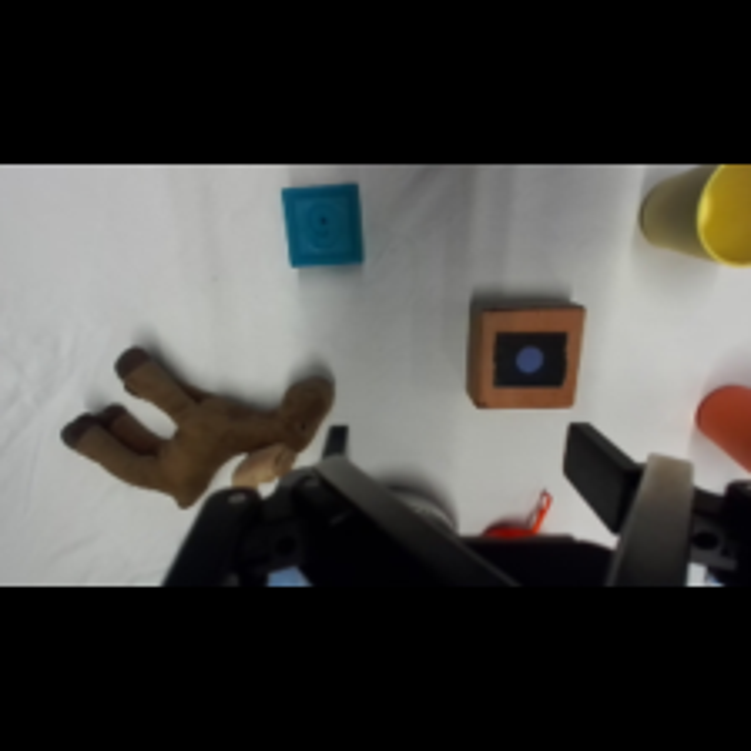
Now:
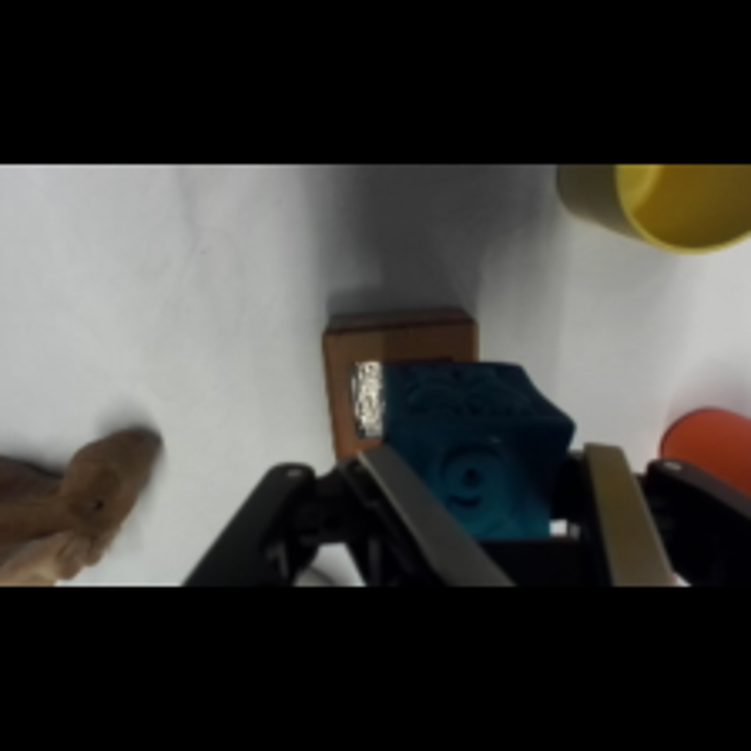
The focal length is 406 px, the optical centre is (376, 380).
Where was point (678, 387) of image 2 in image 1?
[712, 368]
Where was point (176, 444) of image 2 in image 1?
[344, 390]
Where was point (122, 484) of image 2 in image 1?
[323, 411]
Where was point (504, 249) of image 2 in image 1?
[599, 262]
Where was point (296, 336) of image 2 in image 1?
[446, 315]
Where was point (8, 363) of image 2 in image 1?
[236, 323]
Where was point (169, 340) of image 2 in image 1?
[355, 312]
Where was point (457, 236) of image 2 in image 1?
[568, 251]
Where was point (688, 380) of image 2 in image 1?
[720, 363]
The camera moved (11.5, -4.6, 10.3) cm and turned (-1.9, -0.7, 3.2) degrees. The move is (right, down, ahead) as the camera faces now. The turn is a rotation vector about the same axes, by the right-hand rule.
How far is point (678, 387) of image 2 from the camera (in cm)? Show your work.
Same point in image 1: (712, 368)
Lens distortion: small
With the camera's turn undone = (712, 368) rotated by (1.9, 0.7, -3.2) degrees = (720, 335)
Disparity in y = 335 - 387 = -52 px
Pixels from centre = 335 - 380 = -45 px
Depth = (focal length × move down - pixels from centre × move ahead) / disparity = (406 × (-4.6) - (-45) × 10.3) / (-52) = (-1867.6 - (-463.5)) / (-52) = -1404.1 / (-52) = 27.0 cm
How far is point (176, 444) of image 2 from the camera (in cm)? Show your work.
Same point in image 1: (344, 390)
Lens distortion: small
With the camera's turn undone = (344, 390) rotated by (1.9, 0.7, -3.2) degrees = (349, 378)
Disparity in x = 349 - 176 = 173 px
Pixels from centre = 349 - 376 = -27 px
Depth = (focal length × move right - pixels from centre × move ahead) / disparity = (406 × 11.5 - (-27) × 10.3) / 173 = (4669 - (-278.1)) / 173 = 4947.1 / 173 = 28.6 cm
